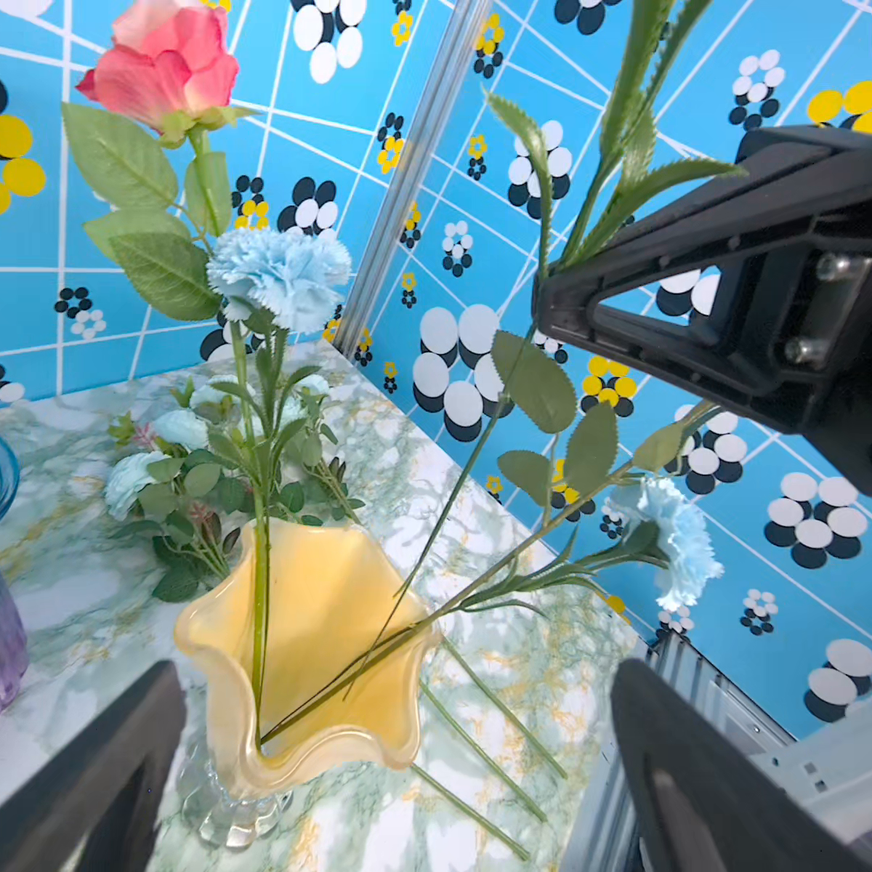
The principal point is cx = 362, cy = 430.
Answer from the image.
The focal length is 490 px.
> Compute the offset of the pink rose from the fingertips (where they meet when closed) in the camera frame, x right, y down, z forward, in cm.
-11.6, -21.8, 15.7
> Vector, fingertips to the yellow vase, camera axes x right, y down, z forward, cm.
-9.1, 6.8, 15.4
